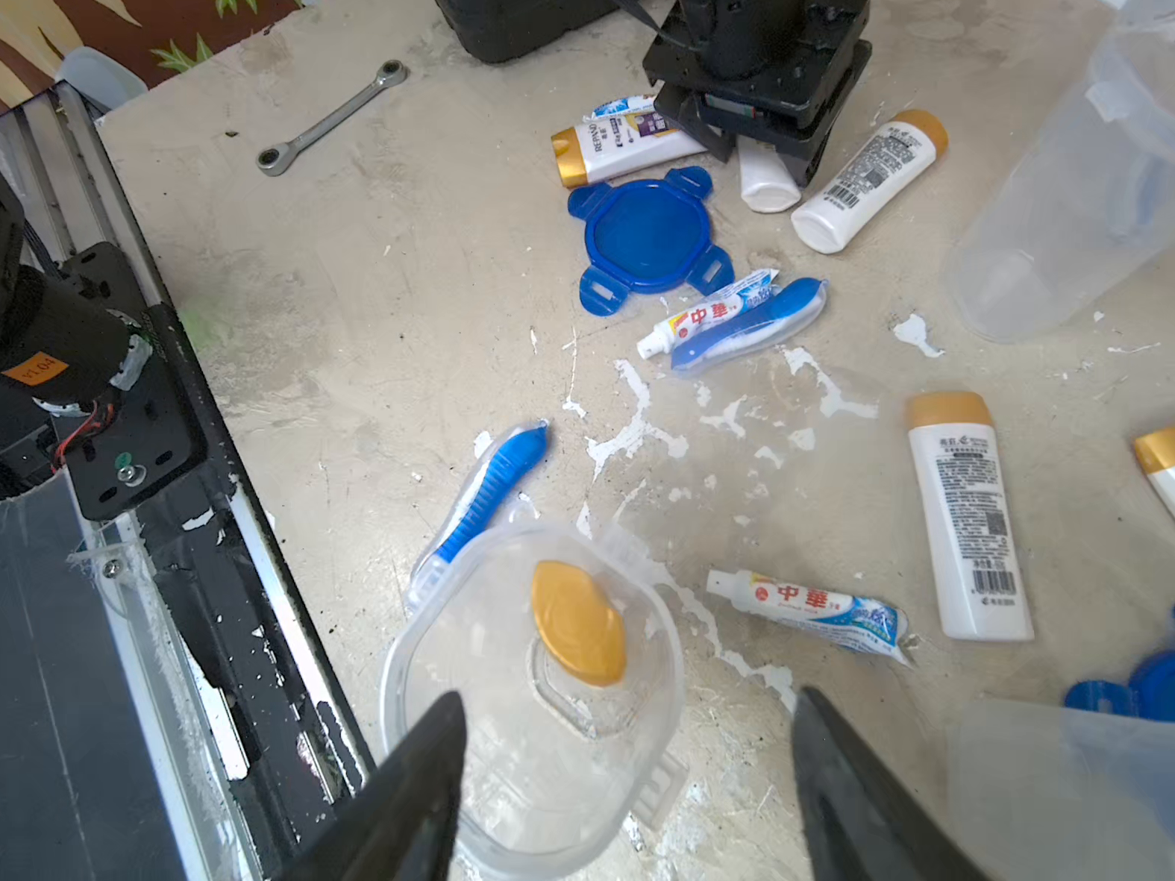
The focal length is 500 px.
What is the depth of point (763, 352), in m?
0.315
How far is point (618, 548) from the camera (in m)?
0.281
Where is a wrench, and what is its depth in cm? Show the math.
Location: (330, 117)
Endpoints: (261, 170), (405, 66)
Size in the image = sqrt((405 - 261)^2 + (170 - 66)^2) = 178 px
Actual size: about 13.8 cm
Depth = focal length * actual size / size in the image = 500 * 13.8 / 178 = 38.8 cm
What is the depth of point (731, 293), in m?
0.316
